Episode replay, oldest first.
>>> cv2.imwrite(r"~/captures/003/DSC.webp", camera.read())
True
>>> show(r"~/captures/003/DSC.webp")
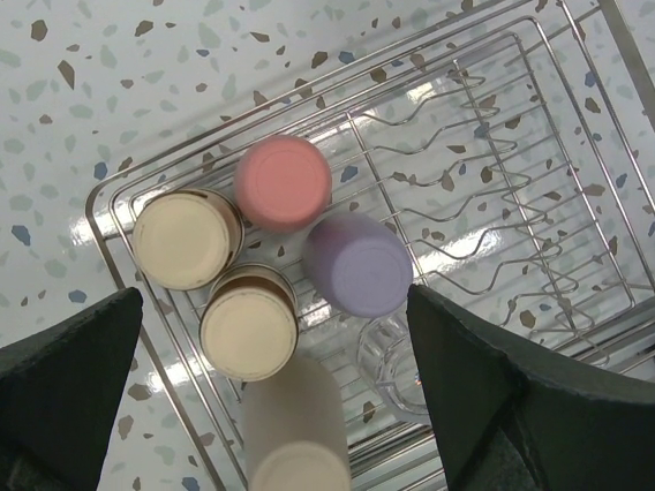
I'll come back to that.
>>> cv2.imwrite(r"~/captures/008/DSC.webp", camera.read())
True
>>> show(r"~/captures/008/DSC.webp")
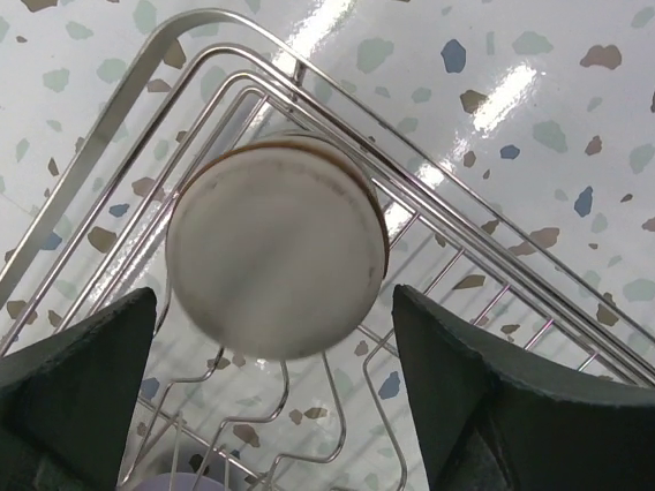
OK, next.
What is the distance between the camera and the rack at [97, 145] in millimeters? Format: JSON {"result_mm": 130}
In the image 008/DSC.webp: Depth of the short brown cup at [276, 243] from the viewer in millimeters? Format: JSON {"result_mm": 129}
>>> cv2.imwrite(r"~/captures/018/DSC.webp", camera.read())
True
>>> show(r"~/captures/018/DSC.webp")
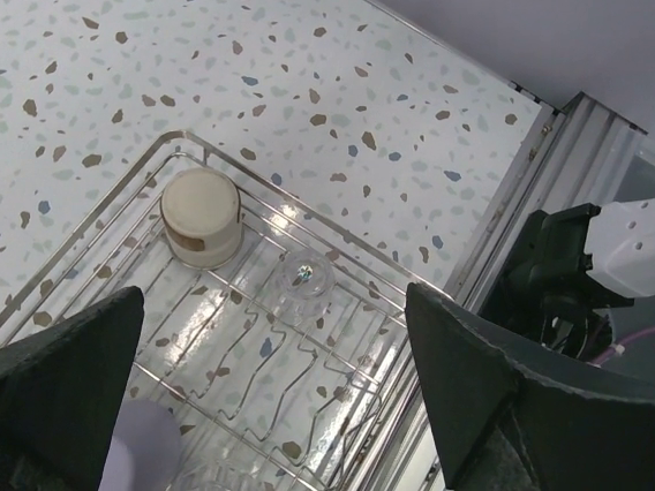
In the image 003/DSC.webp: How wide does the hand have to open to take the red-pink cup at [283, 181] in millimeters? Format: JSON {"result_mm": 62}
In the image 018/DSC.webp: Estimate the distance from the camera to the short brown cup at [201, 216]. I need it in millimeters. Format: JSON {"result_mm": 375}
